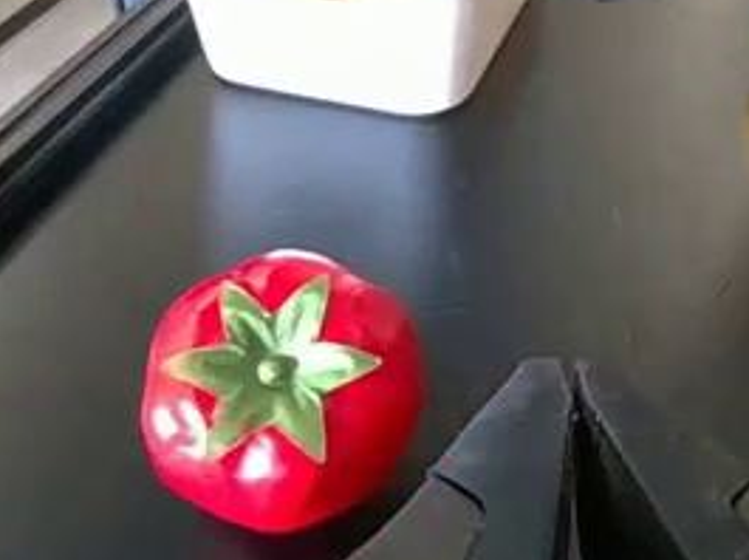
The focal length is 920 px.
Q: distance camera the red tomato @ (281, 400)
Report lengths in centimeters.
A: 20.9 centimeters
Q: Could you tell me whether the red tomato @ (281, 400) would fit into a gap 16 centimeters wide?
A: yep
